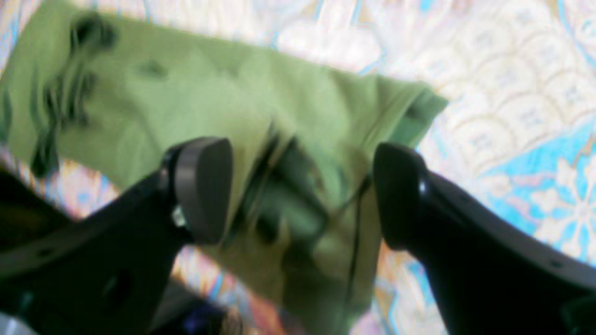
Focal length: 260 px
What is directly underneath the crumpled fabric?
A light surface with a colourful pattern
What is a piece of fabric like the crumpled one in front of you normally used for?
It is normally used for wiping, drying or covering things.
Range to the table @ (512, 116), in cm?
15.5
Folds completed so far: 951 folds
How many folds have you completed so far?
I have completed 951 folds so far.
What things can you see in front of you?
Crumpled green fabric, a patterned surface, dark gripper tips
